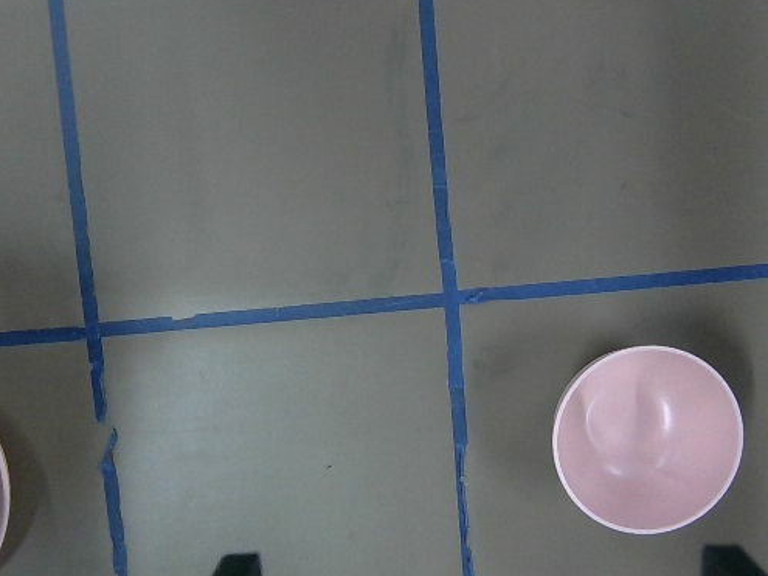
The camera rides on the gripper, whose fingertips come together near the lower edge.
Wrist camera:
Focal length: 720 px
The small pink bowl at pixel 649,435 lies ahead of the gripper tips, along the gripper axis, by 33.7 cm.
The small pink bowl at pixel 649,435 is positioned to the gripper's right.
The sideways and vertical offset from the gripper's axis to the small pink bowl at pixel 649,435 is 14.2 cm to the right and 6.7 cm down.
